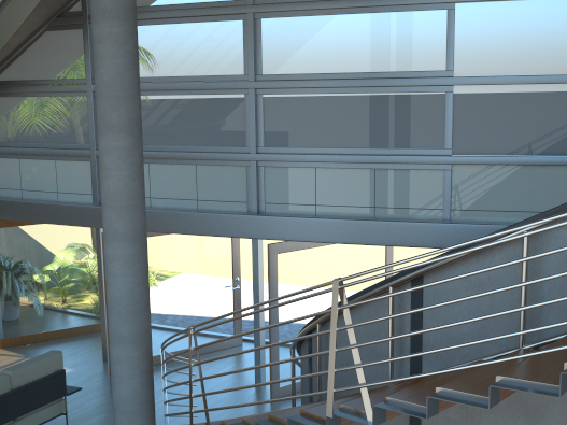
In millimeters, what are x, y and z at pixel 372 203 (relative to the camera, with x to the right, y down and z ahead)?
(1069, -98, 11481)

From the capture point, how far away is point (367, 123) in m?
11.4

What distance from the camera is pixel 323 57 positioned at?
11.5 metres

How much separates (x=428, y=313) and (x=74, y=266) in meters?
9.52

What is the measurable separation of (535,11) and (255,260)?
4454mm

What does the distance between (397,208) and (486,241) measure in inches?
212

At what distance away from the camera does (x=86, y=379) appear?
1276cm

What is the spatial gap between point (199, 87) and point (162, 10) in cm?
110

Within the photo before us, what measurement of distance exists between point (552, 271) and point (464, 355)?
0.88 meters

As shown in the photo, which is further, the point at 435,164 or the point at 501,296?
the point at 435,164

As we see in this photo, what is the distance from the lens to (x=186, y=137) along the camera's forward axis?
41.0ft

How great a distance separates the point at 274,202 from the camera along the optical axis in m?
12.0

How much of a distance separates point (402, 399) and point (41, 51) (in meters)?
9.92

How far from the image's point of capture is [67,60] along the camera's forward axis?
13350 millimetres

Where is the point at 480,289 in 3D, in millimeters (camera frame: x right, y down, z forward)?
(1265, 499, 6117)

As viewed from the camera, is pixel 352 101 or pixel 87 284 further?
pixel 87 284

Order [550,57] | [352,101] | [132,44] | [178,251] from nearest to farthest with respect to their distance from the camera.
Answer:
[132,44] < [550,57] < [352,101] < [178,251]

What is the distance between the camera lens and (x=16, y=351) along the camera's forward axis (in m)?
14.2

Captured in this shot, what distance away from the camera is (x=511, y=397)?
602cm

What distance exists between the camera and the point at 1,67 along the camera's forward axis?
1400cm

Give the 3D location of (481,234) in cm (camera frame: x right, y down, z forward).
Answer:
(223, 25, 1076)

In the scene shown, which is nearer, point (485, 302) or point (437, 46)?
point (485, 302)

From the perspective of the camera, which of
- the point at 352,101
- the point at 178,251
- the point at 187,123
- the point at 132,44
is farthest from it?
the point at 178,251
